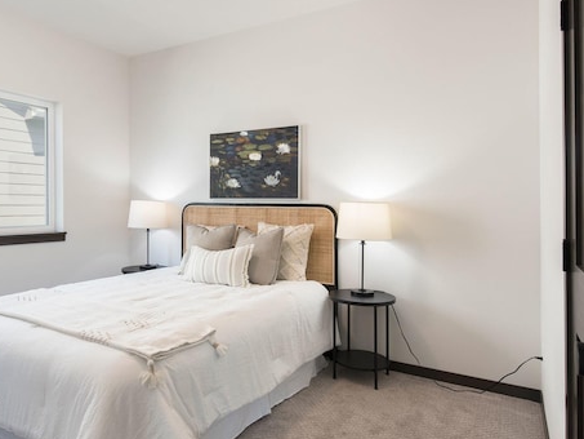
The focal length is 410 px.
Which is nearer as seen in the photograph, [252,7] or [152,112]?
[252,7]

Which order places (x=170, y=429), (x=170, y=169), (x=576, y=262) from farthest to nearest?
(x=170, y=169) > (x=170, y=429) > (x=576, y=262)

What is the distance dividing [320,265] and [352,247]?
0.30m

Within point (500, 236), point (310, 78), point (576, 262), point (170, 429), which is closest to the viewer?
point (576, 262)

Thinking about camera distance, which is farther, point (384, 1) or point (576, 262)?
point (384, 1)

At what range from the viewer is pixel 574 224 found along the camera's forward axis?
139cm

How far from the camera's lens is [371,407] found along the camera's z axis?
265 centimetres

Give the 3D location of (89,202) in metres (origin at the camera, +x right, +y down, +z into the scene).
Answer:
(-2.08, -0.18, 4.02)

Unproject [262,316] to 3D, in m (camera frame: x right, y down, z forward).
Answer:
(-0.18, 0.57, 2.41)

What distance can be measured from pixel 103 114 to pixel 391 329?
3474mm

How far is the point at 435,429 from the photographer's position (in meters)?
2.43

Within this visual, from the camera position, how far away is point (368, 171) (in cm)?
326

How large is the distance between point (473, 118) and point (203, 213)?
2410 millimetres

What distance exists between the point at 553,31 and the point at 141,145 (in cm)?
372

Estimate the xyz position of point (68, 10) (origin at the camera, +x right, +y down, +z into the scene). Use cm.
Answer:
(-188, -175, 321)

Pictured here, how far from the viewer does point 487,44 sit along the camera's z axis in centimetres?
286

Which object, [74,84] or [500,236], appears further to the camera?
[74,84]

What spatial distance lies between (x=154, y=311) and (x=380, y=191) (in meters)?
1.90

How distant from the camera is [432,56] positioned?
302cm

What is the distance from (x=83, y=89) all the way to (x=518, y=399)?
14.5ft

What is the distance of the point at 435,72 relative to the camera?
9.91 feet

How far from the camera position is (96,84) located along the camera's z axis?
4026 millimetres

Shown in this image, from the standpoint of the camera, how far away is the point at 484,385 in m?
2.96
